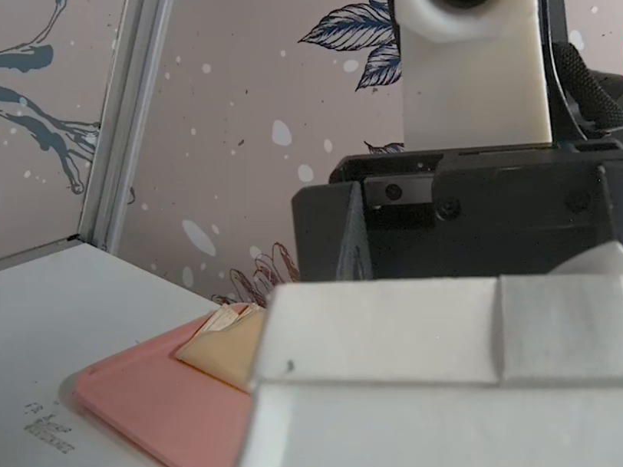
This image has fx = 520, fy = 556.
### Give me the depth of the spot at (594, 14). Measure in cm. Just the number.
57.2

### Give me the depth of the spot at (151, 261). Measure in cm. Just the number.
89.5

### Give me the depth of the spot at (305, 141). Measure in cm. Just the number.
75.3

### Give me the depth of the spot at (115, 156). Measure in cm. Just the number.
85.1

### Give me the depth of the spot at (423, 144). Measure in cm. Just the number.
17.2

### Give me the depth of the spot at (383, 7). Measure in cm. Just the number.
67.0

